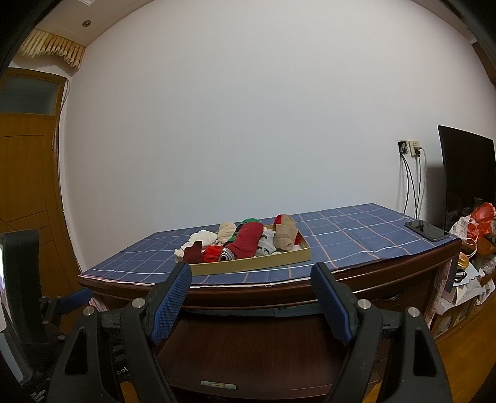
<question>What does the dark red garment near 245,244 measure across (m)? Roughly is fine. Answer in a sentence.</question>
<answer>Measured across, the dark red garment near 245,244 comes to 0.06 m.</answer>
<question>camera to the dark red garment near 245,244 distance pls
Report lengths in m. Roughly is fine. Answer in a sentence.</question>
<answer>The camera sees the dark red garment near 245,244 at a depth of 0.44 m.</answer>
